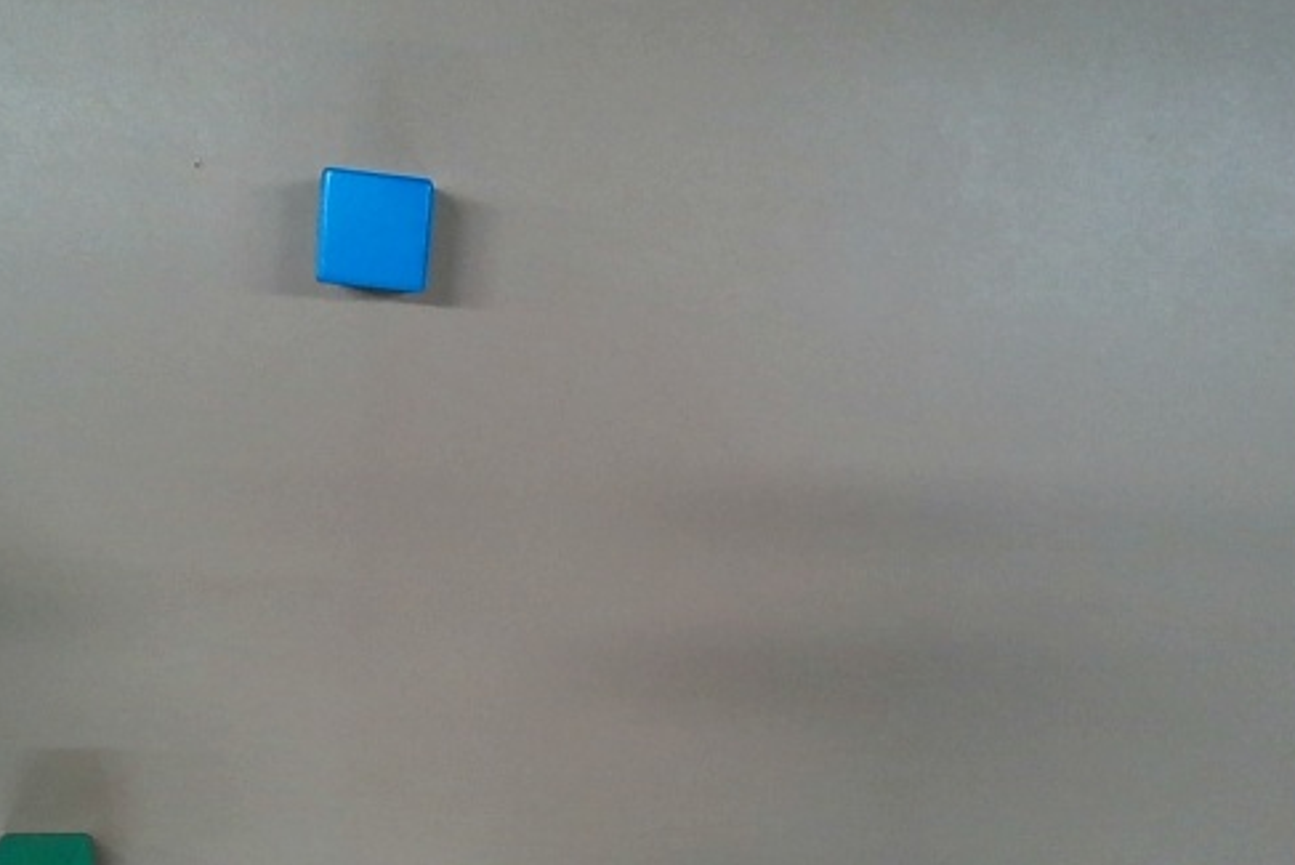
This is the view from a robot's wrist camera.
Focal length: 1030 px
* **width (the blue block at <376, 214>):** 5 centimetres
